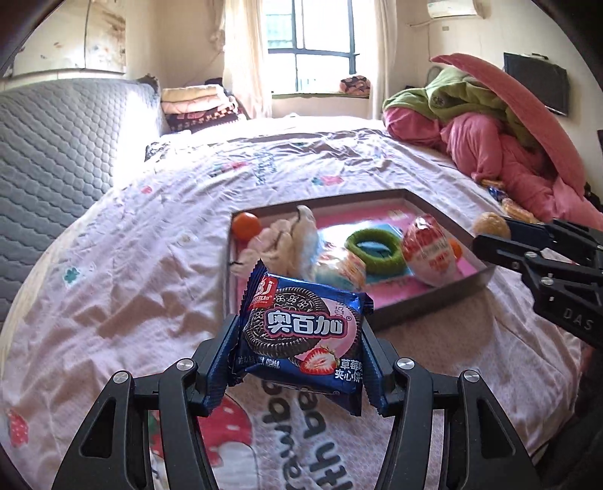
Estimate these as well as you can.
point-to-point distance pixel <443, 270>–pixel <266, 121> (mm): 1493
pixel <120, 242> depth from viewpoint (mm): 330
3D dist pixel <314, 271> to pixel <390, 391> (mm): 135
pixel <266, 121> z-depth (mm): 1329
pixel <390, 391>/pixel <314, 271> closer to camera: pixel <390, 391>
